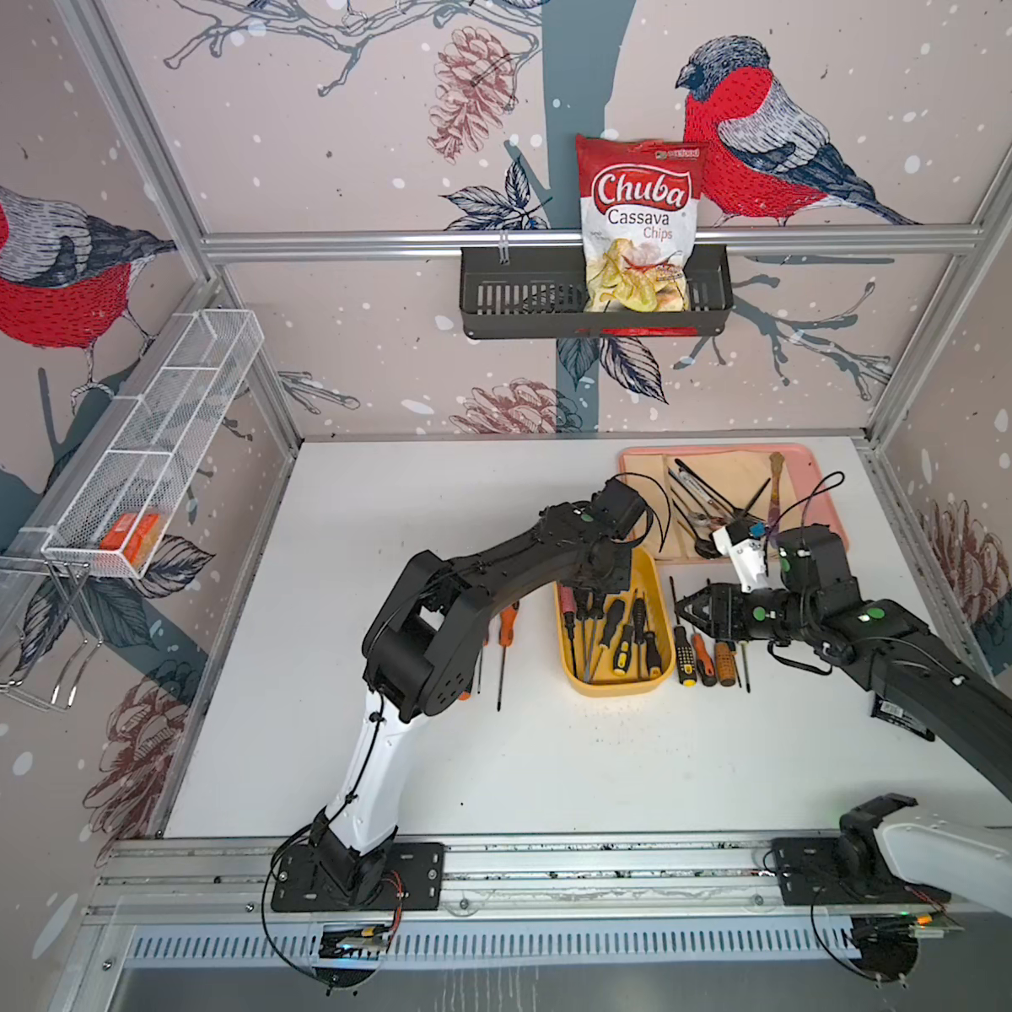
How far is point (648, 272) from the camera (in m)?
0.88
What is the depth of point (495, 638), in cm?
94.8
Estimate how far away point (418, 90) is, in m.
0.82
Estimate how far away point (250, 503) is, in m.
1.15
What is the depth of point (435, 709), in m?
0.56
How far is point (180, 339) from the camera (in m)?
0.87
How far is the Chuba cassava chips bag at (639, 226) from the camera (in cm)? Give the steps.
Edges: (639, 137), (639, 314)
Physical span ≈ 23.6 cm
Span in the image = 314 - 137 = 177 px
Focal length ≈ 610 px
Depth = focal length * physical span / span in the image = 610 * 23.6 / 177 = 81.3 cm
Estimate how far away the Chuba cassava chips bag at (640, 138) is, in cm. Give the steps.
Edges: (576, 135), (703, 142)
Physical span ≈ 17.5 cm
Span in the image = sqrt((703 - 576)^2 + (142 - 135)^2) = 127 px
Depth = focal length * physical span / span in the image = 610 * 17.5 / 127 = 84.1 cm
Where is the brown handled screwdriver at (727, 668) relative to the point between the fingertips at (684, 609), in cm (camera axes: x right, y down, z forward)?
8.2, 10.4, 8.7
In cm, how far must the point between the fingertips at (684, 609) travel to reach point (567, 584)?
17.1
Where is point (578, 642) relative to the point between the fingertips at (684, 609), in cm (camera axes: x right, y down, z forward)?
-13.5, 7.5, 12.5
